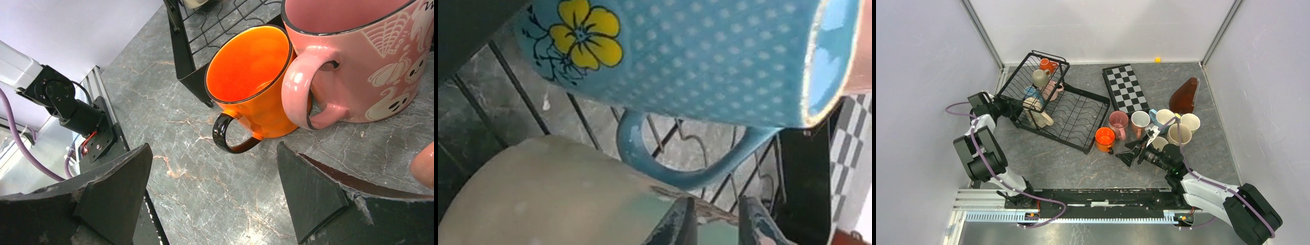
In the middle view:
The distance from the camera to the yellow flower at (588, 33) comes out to 7.1 inches.
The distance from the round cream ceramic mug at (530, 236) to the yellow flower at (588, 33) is 2.7 inches.
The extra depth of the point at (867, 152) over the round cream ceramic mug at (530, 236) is 27.7 inches.
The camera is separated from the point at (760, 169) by 17.4 inches.
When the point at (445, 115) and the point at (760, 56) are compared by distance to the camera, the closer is the point at (760, 56).
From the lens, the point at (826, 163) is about 17.3 inches away.
